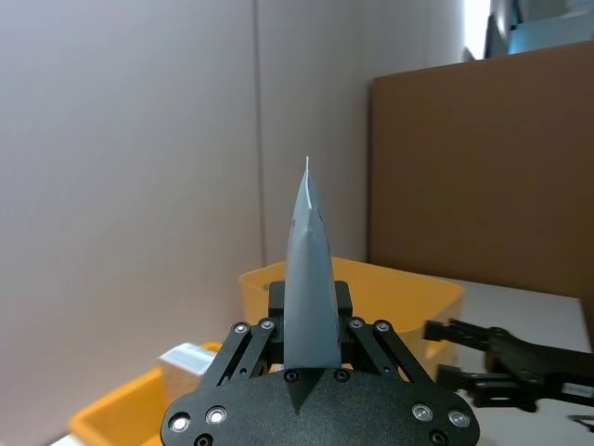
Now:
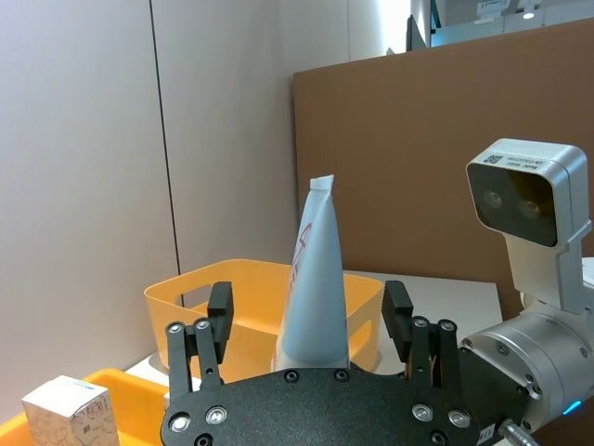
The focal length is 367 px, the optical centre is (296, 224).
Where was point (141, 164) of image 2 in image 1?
[240, 163]
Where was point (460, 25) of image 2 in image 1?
[546, 20]
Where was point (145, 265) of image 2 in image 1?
[237, 254]
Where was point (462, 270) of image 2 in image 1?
[541, 281]
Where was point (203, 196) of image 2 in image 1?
[288, 193]
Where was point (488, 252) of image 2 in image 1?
[572, 264]
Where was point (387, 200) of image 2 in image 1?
[463, 205]
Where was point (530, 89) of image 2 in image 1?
out of view
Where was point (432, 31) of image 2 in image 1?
[513, 27]
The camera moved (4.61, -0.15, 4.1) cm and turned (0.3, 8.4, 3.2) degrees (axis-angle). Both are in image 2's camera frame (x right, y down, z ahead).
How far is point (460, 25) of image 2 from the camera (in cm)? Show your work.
Match in image 1: (546, 20)
Lens distortion: small
Without the rotation = (546, 20) rotated by (-0.3, -8.4, -3.2) degrees = (463, 28)
Shift in x = 463 - 460 = 3 px, too small to triangulate
Estimated depth ~ 278.7 cm
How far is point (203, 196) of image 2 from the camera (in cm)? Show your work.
Match in image 1: (288, 193)
Lens distortion: small
Without the rotation = (288, 193) rotated by (-0.3, -8.4, -3.2) degrees = (232, 197)
Shift in x = 232 - 203 = 29 px
Pixels from centre = 232 - 296 = -64 px
Depth = (focal length * move right - pixels from centre * move ahead) / shift = (367 * 4.61 - (-64) * 4.1) / 29 = (1691.87 - (-262.4)) / 29 = 1954.27 / 29 = 67.4 cm
